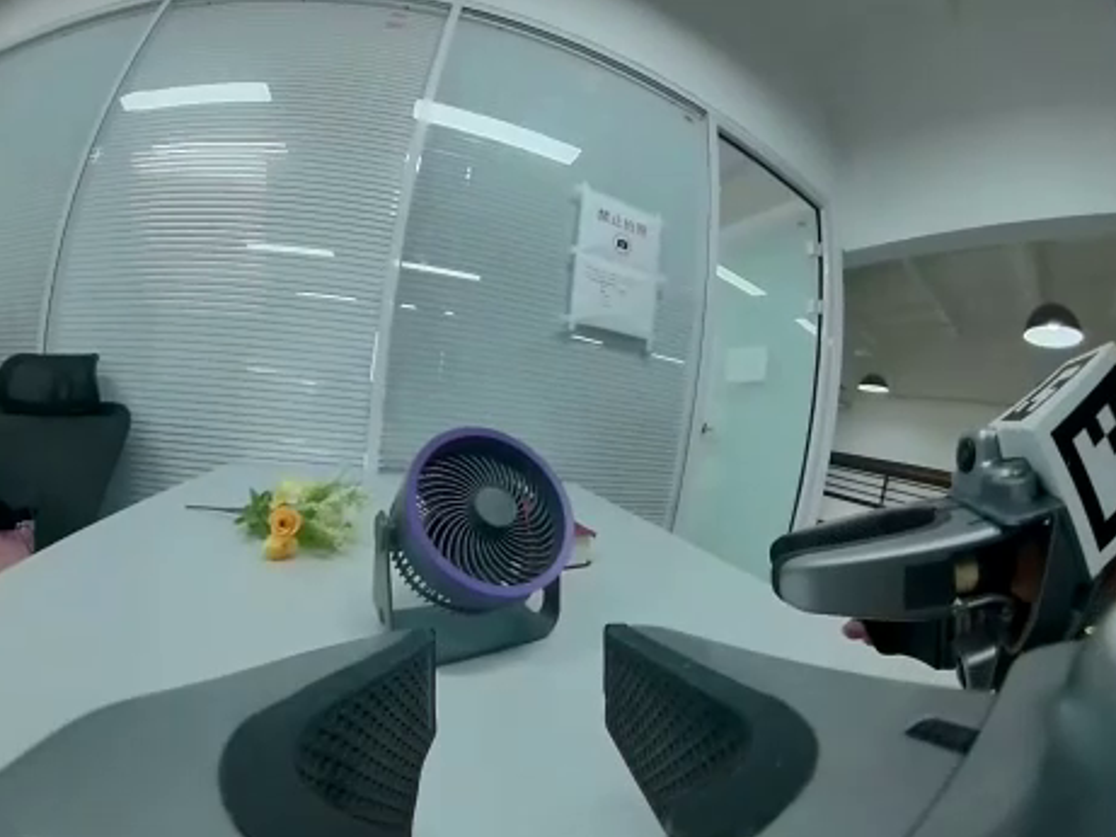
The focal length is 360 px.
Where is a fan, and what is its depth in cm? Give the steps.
Position in the image: (478, 528)
Opposite edges: (376, 546), (570, 546)
Apparent size = 570 − 376 = 194 px
Physical size ≈ 15.8 cm
Depth = focal length × physical size / apparent size = 360 × 15.8 / 194 = 29.3 cm
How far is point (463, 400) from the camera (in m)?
1.056
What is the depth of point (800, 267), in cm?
163.7
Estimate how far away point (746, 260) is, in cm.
153.6
